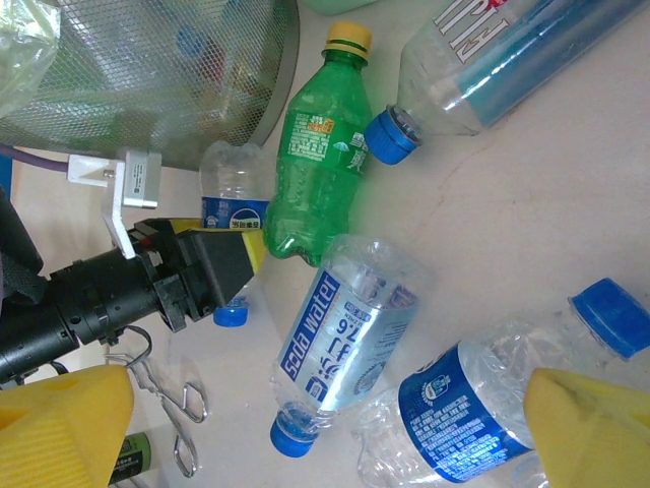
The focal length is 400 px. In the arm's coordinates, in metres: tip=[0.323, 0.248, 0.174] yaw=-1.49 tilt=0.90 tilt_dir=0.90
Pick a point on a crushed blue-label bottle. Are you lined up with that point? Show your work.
Crushed blue-label bottle: pixel (457, 416)
Spot straight below the gripper: (500, 339)
Gap right in the picture: about -0.017 m
Gap up in the picture: about -0.035 m
Picture right, in the arm's axes = (cos(yaw), sin(yaw)) = (cos(-1.49), sin(-1.49)) = (0.081, -0.997)
Picture up, in the arm's axes = (-sin(yaw), cos(yaw)) = (0.997, 0.081)
Move = gap right * picture right + gap up * picture up = -0.017 * (0.081, -0.997) + (-0.035) * (0.997, 0.081) = (-0.036, 0.014) m
Goal = tip + move = (0.323, 0.248) + (-0.036, 0.014) = (0.287, 0.262) m
Distance to move = sqrt((-0.036)^2 + 0.014^2) = 0.039 m
Lined up (within 0.02 m)? 0.039 >= 0.02, so no
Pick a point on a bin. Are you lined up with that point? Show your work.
Bin: pixel (152, 71)
Spot straight below the gripper: (500, 339)
Gap right in the picture: about -0.193 m
Gap up in the picture: about 0.165 m
Picture right, in the arm's axes = (cos(yaw), sin(yaw)) = (cos(-1.49), sin(-1.49)) = (0.081, -0.997)
Picture up, in the arm's axes = (-sin(yaw), cos(yaw)) = (0.997, 0.081)
Move = gap right * picture right + gap up * picture up = -0.193 * (0.081, -0.997) + 0.165 * (0.997, 0.081) = (0.149, 0.206) m
Goal = tip + move = (0.323, 0.248) + (0.149, 0.206) = (0.472, 0.454) m
Distance to move = sqrt(0.149^2 + 0.206^2) = 0.254 m
Lined up (within 0.02 m)? 0.254 >= 0.02, so no
